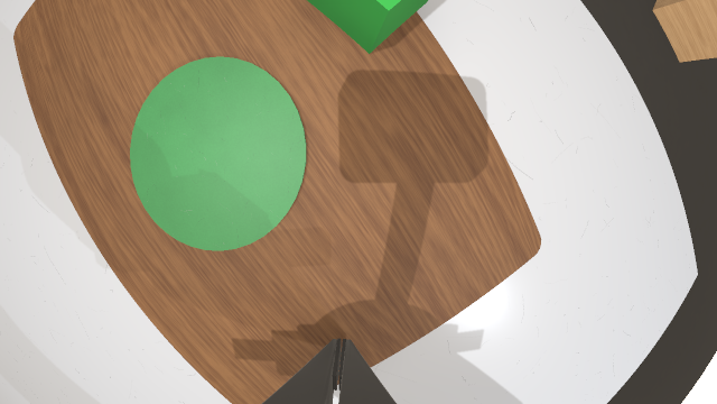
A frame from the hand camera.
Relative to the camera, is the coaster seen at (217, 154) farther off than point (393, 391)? No.
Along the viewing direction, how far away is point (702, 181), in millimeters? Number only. 1016
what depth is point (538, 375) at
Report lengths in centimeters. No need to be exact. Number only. 18
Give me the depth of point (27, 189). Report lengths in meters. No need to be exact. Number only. 0.13
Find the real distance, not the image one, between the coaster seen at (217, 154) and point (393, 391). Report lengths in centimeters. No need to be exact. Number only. 17
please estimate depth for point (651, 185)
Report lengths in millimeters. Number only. 165
